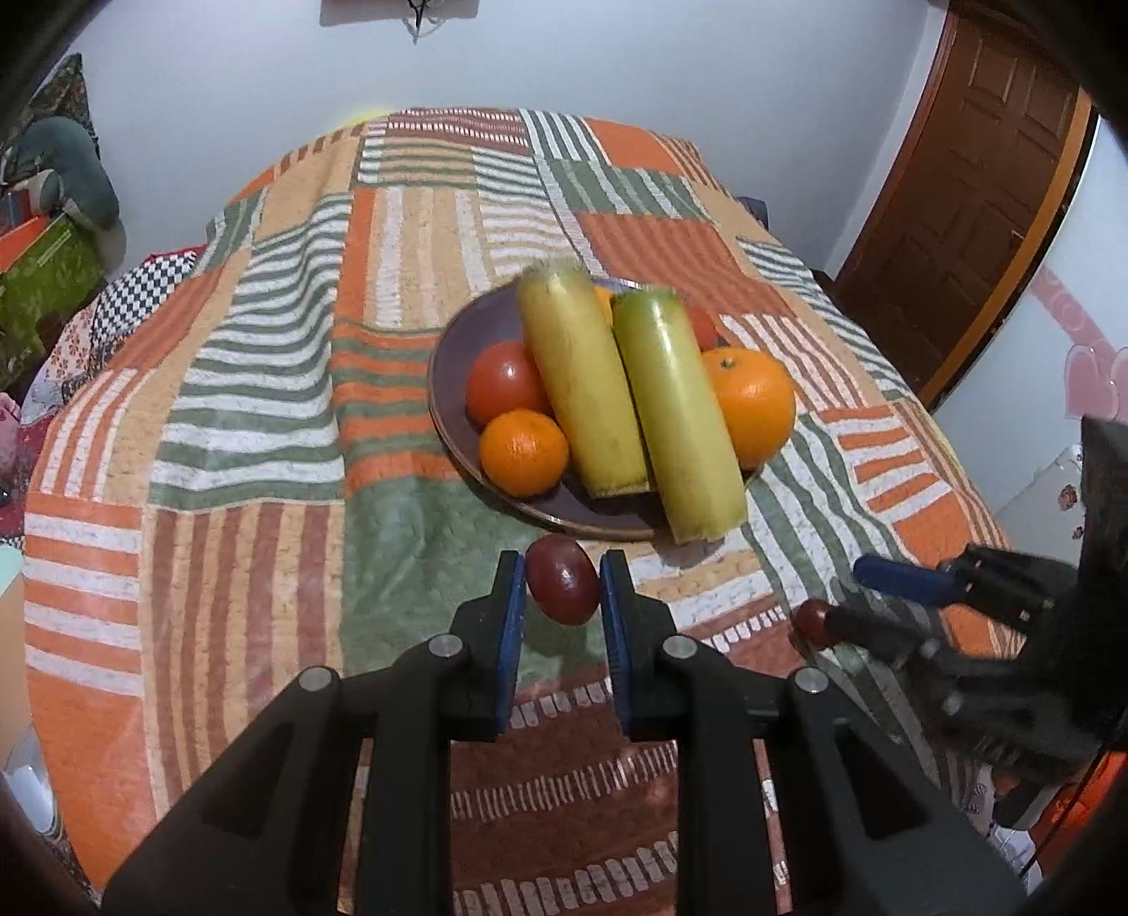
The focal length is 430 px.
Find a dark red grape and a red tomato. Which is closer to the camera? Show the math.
Dark red grape: pixel (563, 579), depth ≈ 11.3 cm
Red tomato: pixel (504, 380), depth ≈ 19.1 cm
Comparison: 11.3 < 19.1
Closer: dark red grape
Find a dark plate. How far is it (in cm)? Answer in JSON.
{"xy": [451, 352], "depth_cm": 22.7}
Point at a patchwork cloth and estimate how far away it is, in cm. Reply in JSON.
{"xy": [247, 394], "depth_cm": 20.1}
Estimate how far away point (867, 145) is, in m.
1.214
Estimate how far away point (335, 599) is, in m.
0.155
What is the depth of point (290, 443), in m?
0.197
